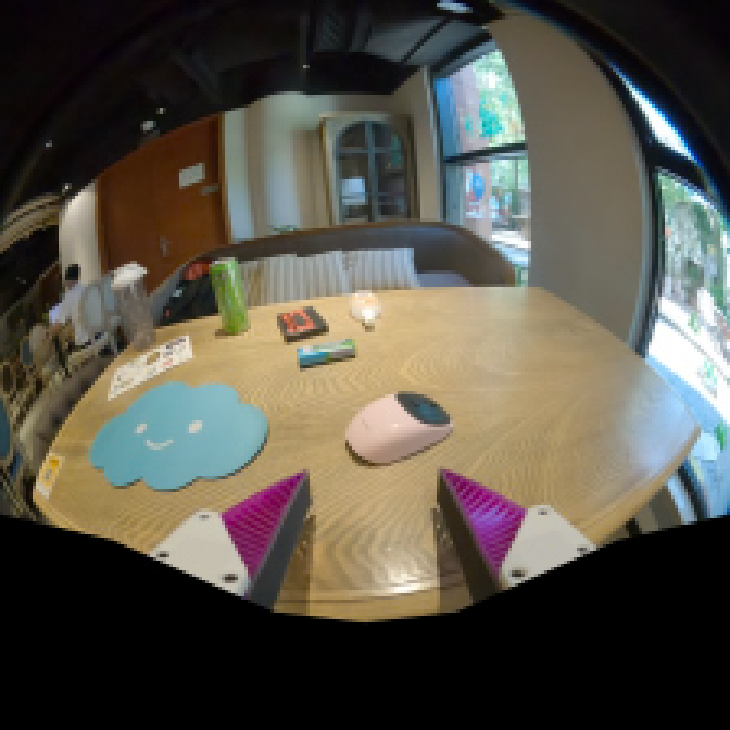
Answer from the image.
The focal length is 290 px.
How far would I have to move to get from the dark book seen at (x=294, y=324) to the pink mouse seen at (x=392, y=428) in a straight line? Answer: 32.6 cm
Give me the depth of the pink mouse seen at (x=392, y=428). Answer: 25.2 cm
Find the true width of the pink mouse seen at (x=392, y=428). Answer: 5.9 cm
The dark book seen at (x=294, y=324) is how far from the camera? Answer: 50.8 cm
